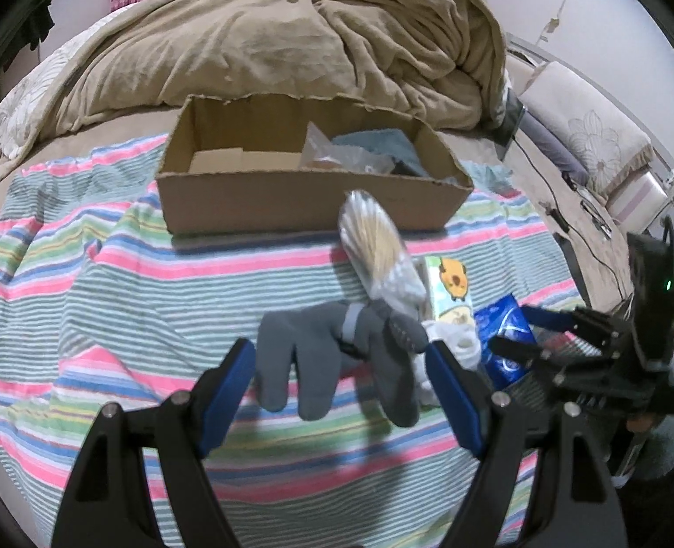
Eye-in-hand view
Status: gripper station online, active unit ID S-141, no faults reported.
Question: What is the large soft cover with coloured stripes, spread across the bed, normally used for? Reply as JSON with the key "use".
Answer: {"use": "covering a bed"}

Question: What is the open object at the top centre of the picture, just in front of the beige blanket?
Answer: It is an open cardboard box.

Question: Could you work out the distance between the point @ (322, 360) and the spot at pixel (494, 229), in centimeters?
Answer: approximately 25.8 centimetres

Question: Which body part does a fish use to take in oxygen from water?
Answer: Its gills

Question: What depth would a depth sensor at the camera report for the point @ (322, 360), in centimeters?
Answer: approximately 14.8 centimetres

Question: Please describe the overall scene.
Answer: A bed is covered with striped fabric, and several small items are laid out on it, including something dark grey and some things in plastic packaging. Behind them is an open container with a few things inside, and a rumpled beige blanket lies further back. Black gripper arms with blue pads reach in from the bottom, and another black device is on the right.

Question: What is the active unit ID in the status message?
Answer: The active unit ID is S-141.

